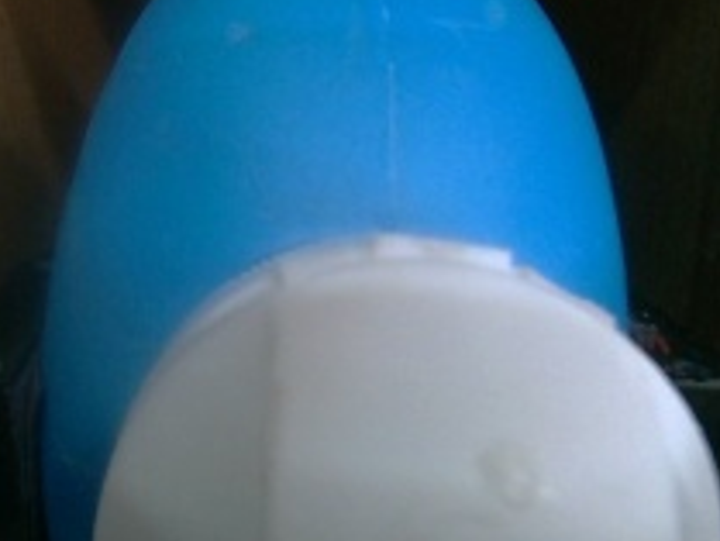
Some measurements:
What's the z-distance of the white cap seen at column 422, row 463 from the camera?
(a) 5 cm
(b) 9 cm
a
Is the gap between the camera and the spot at column 446, row 518 smaller than 4 cm?
(a) Yes
(b) No
b
depth from camera for the spot at column 360, row 508
(a) 3 cm
(b) 1 cm
(c) 5 cm
(d) 2 cm
c
